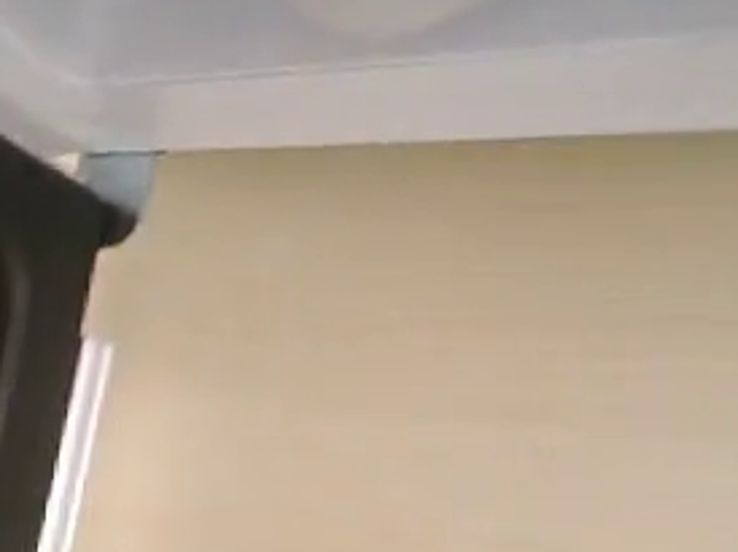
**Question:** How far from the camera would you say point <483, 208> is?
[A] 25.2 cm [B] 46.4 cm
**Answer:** A

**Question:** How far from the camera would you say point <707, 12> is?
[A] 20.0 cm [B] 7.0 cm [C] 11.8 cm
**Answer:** A

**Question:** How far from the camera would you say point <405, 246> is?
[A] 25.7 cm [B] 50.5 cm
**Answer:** A

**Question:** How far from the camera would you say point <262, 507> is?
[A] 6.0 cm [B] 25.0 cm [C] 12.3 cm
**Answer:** B

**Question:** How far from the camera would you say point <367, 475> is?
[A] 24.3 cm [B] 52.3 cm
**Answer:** A

